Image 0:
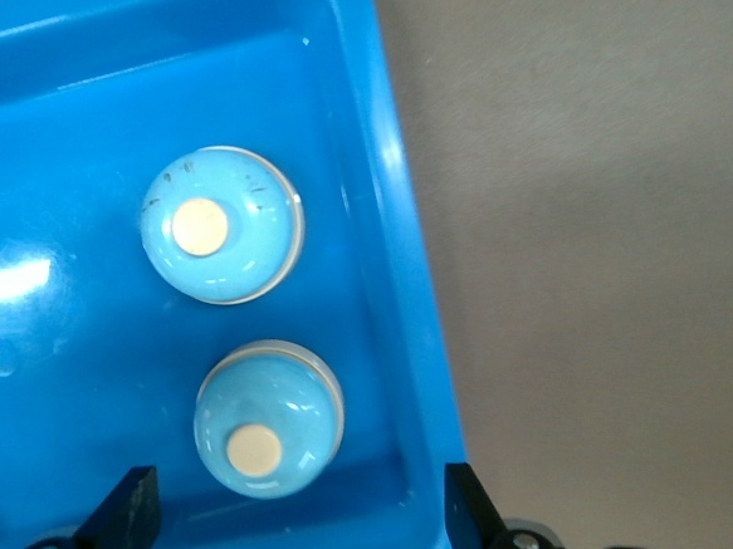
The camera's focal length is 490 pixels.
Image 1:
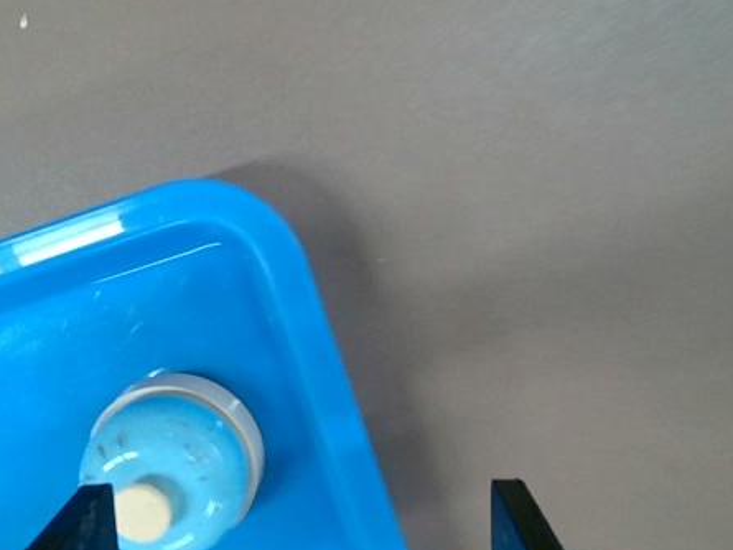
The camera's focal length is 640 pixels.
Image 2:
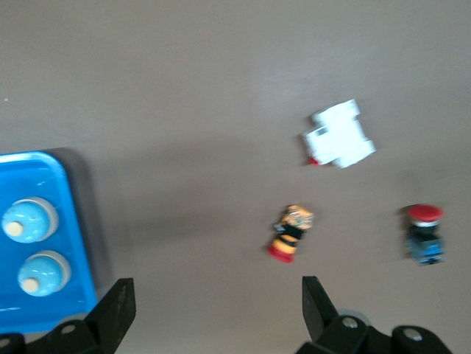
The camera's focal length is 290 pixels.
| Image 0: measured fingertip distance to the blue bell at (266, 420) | 1 inch |
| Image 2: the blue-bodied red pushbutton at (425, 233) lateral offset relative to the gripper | right: 11 inches |
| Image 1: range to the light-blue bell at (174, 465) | 8 inches |
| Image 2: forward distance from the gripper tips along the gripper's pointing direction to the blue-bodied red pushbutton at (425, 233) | 8 inches |
